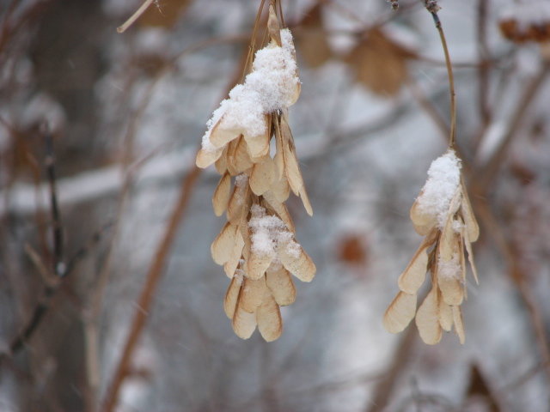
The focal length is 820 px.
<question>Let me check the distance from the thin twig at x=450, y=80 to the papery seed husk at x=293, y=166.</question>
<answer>~7.0 cm</answer>
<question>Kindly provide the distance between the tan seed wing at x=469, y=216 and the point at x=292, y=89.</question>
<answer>~8.3 cm</answer>
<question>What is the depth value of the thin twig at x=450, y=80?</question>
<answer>~31.1 cm</answer>
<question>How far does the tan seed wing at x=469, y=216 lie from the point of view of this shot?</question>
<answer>~31.1 cm</answer>
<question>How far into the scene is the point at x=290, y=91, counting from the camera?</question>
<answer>~29.6 cm</answer>
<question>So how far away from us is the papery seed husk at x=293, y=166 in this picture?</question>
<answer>~29.7 cm</answer>
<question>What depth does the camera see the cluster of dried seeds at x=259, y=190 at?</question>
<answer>~29.3 cm</answer>
